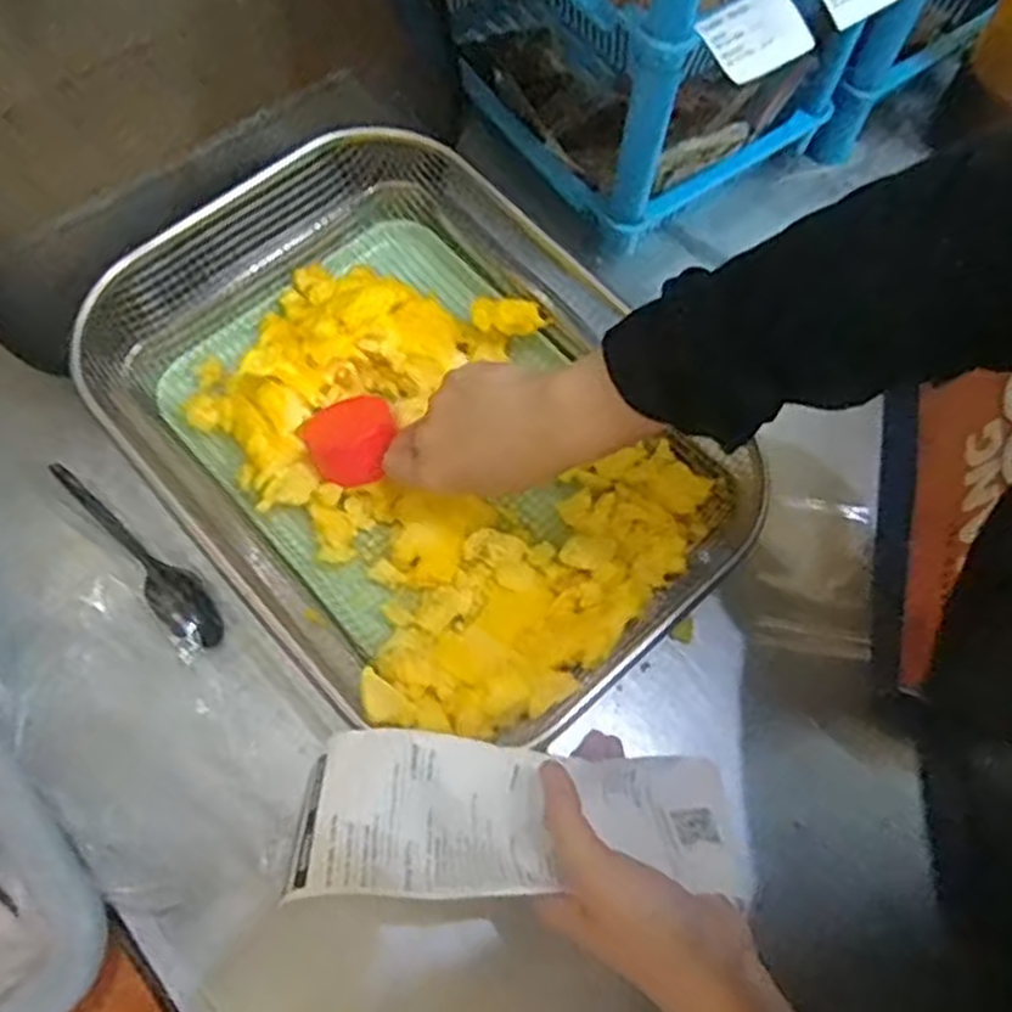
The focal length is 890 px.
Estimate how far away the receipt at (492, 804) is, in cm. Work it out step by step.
Edges: (301, 818), (732, 818)
True size across the line of sight ≈ 19.8 cm
Apparent size = 732 − 301 = 431 px
Depth = focal length × true size ÷ apparent size = 890 × 19.8 ÷ 431 = 40.9 cm
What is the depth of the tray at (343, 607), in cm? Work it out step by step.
Edges: (200, 207), (632, 669)
True size across the line of sight ≈ 37.9 cm
Apparent size = √((632 − 200)² + (669 − 207)²) = 633 px
Depth = focal length × true size ÷ apparent size = 890 × 37.9 ÷ 633 = 53.3 cm
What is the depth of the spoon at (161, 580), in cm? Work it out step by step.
Edges: (59, 463), (209, 649)
True size across the line of sight ≈ 14.3 cm
Apparent size = √((209 − 59)² + (649 − 463)²) = 239 px
Depth = focal length × true size ÷ apparent size = 890 × 14.3 ÷ 239 = 53.3 cm
